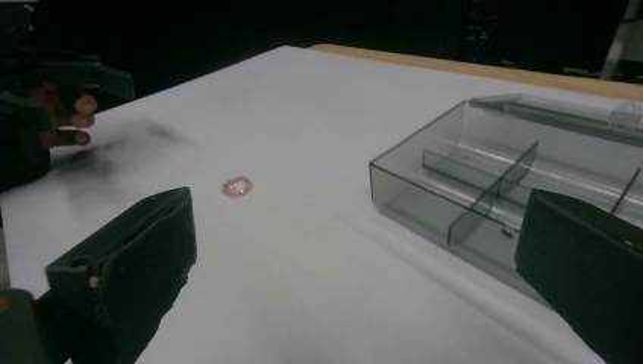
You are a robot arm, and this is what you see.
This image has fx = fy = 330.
Along the camera's viewing axis, pixel (135, 141) is 397 mm out.
Measured in 3D, the distance from pixel (43, 173) to pixel (434, 334) is 413 mm.
Comparing how far pixel (69, 137) and pixel (434, 334) are from the camera, the nearer is pixel (434, 334).
The depth gap between pixel (440, 138) and the farther pixel (263, 172) is 42 mm.
